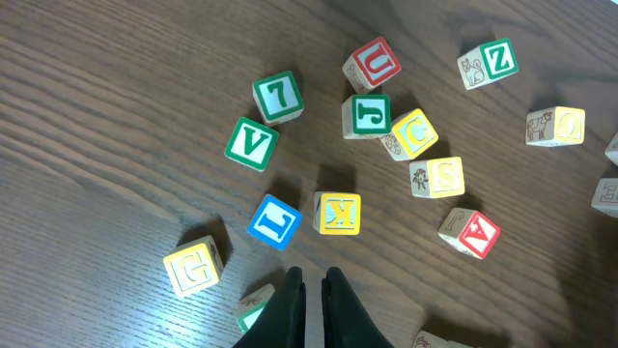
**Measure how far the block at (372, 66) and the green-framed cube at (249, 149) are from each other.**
11.1 cm

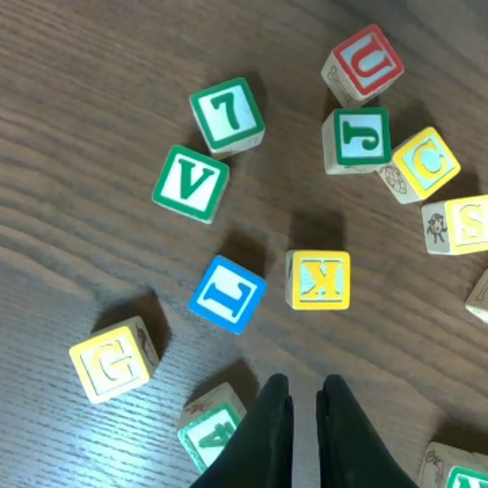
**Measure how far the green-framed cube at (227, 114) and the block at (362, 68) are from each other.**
7.5 cm

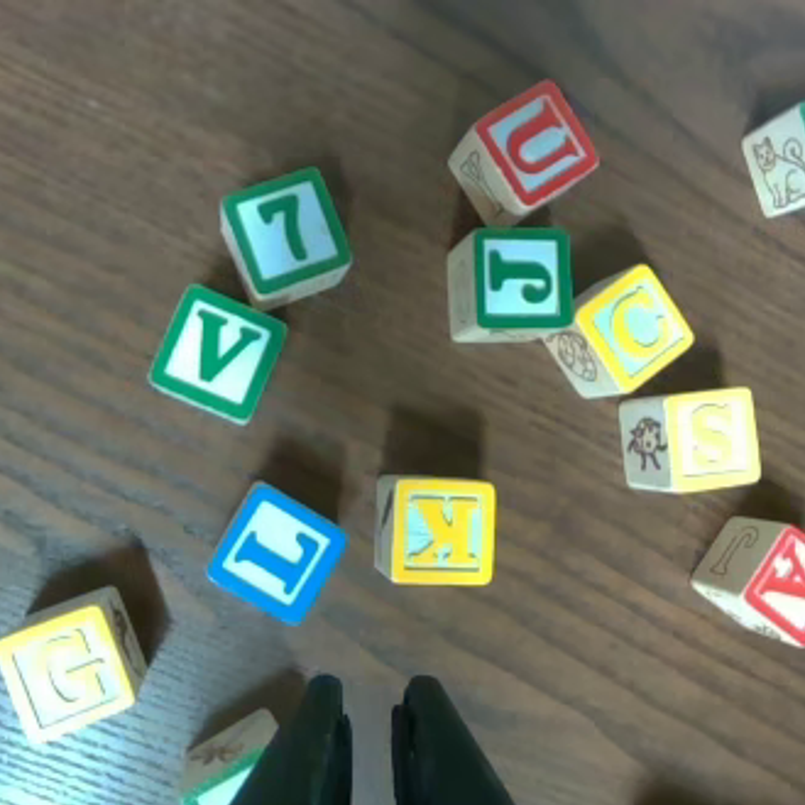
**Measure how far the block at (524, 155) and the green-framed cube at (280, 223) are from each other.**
7.6 cm

